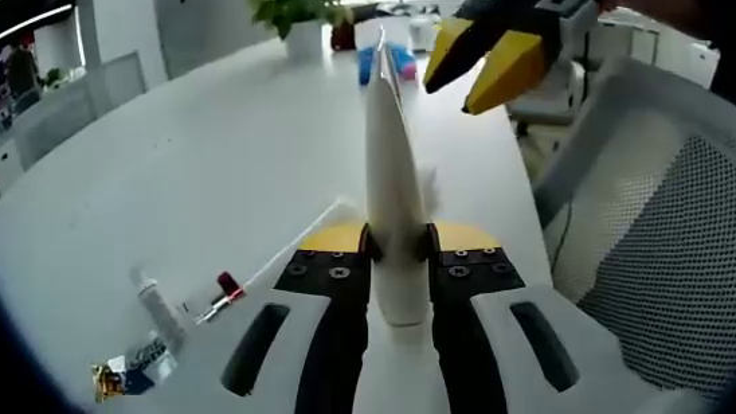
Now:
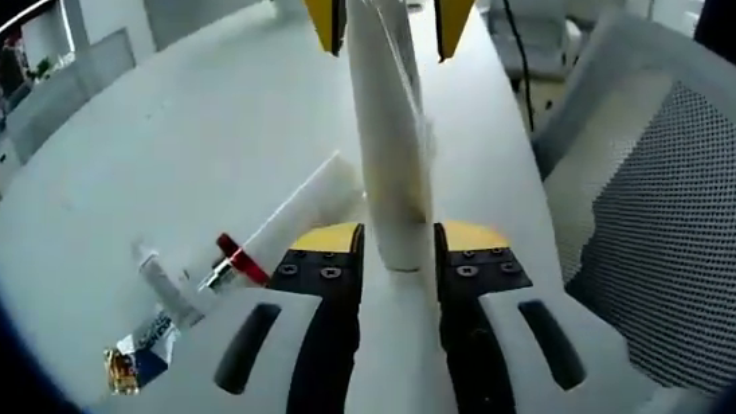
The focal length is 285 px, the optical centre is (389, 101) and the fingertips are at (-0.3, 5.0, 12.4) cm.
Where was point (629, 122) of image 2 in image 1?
[630, 166]
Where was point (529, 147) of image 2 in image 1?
[530, 189]
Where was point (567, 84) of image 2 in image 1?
[572, 128]
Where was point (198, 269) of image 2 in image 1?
[196, 303]
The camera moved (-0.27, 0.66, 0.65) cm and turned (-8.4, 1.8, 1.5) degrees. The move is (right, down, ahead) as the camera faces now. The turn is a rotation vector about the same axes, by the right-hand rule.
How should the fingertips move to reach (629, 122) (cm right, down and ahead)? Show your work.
Match in image 1: (630, 166)
Lens distortion: too large to triangulate
Depth by eye ≈ 18.2 cm
Right of the camera ≈ 20.8 cm
Down from the camera ≈ 1.8 cm
From the fingertips = (right, down, depth) − fingertips = (20.8, 1.8, 18.2) − (-0.3, 5.0, 12.4) = (21.1, -3.2, 5.8) cm
Between the fingers? no
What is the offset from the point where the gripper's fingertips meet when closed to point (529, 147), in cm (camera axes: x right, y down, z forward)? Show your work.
Match in image 1: (530, 189)
Lens distortion: too large to triangulate
Depth by eye ≈ 26.7 cm
Right of the camera ≈ 14.5 cm
Down from the camera ≈ 4.7 cm
From the fingertips = (right, down, depth) − fingertips = (14.5, 4.7, 26.7) − (-0.3, 5.0, 12.4) = (14.8, -0.3, 14.3) cm
Between the fingers? no
